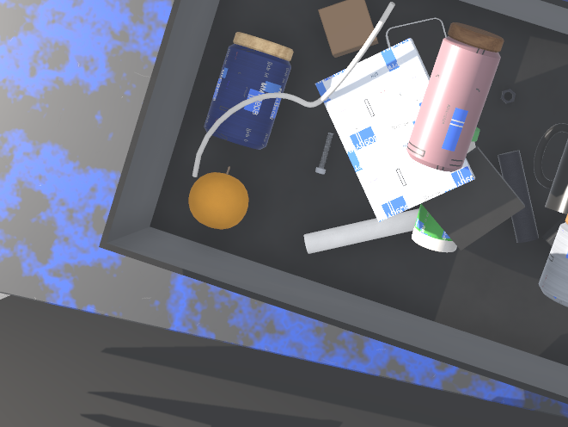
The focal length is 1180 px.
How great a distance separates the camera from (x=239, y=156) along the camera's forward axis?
1.48 meters

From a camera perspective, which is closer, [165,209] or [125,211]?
[125,211]

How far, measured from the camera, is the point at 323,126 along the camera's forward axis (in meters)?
1.47

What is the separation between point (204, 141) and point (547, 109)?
16.57 inches

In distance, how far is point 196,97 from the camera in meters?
1.48

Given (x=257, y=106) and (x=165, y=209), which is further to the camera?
(x=165, y=209)

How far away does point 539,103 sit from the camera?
56.74 inches

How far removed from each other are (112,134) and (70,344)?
45.0cm

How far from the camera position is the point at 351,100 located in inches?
53.00

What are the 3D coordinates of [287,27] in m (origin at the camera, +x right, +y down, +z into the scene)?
(0.004, -0.230, 1.466)

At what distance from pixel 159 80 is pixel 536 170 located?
17.80 inches

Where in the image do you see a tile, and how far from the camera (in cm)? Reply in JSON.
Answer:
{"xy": [474, 203], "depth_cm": 136.7}

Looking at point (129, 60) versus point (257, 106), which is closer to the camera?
point (257, 106)

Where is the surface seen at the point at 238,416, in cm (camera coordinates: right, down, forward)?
(-6.2, 27.5, 160.4)

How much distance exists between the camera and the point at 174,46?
130.1cm

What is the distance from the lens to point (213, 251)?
1465mm

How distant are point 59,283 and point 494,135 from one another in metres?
0.58

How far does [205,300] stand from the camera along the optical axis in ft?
4.94
